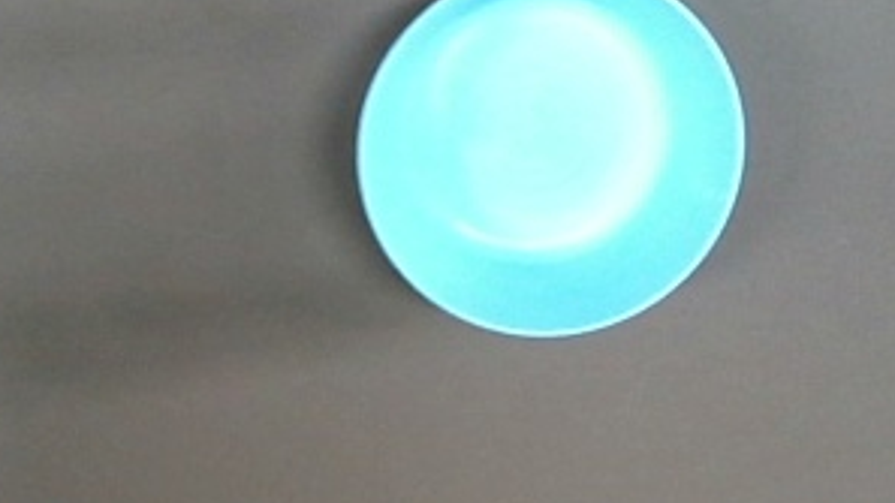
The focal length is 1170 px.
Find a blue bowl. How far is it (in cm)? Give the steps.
Pixel: (552, 121)
Edge pixels: (357, 149), (742, 149)
Span in the image = 742 - 357 = 385 px
True span ≈ 12.3 cm
Distance from the camera = focal length * true span / span in the image = 1170 * 12.3 / 385 = 37.4 cm
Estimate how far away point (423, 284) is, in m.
0.387
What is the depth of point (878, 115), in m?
0.401
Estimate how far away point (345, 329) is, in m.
0.428
